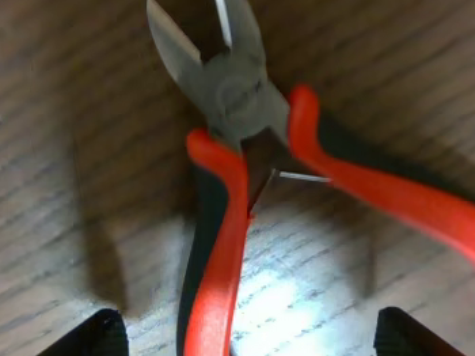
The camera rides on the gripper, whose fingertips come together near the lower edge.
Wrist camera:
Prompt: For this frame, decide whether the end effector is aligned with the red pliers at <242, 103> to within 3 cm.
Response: nope

